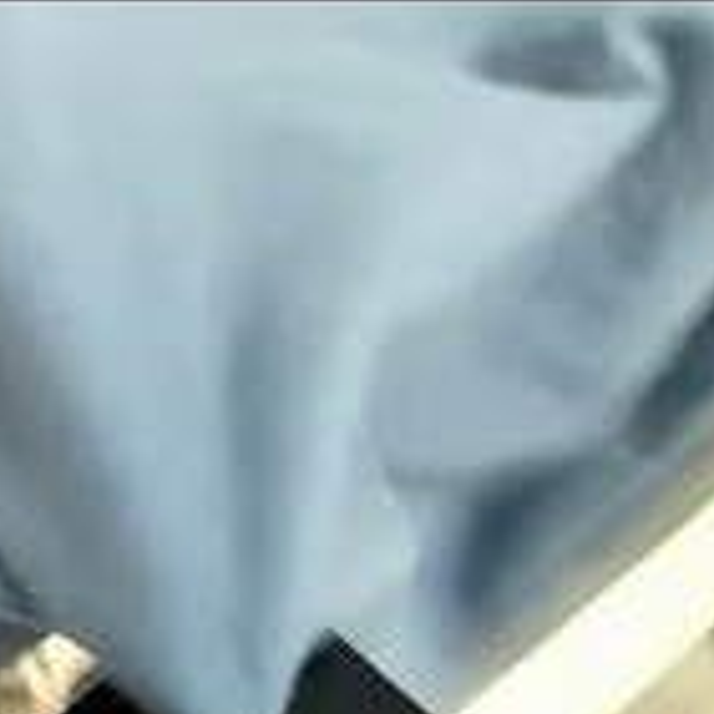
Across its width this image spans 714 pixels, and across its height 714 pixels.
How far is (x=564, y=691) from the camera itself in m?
0.468

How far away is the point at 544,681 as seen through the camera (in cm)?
46.2

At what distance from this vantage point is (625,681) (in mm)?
486

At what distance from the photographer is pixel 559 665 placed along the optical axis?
46.7 cm

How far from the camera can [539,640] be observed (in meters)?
0.463

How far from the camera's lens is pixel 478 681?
0.446 metres

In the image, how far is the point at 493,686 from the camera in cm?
44.9

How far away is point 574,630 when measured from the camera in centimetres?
47.2
